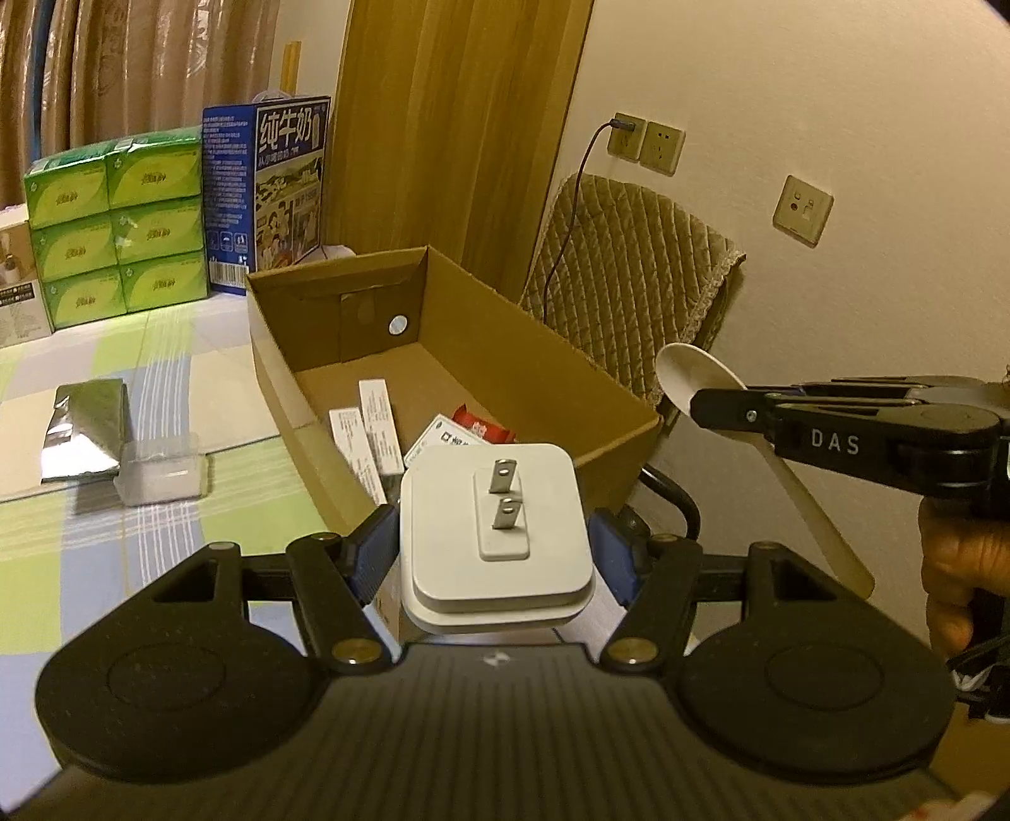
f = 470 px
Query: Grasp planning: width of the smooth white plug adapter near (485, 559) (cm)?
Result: Roughly 5.5 cm
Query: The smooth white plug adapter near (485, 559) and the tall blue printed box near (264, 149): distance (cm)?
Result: Roughly 61.8 cm
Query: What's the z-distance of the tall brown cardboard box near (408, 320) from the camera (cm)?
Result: Roughly 55.9 cm
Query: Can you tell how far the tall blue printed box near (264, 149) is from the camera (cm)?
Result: Roughly 50.7 cm
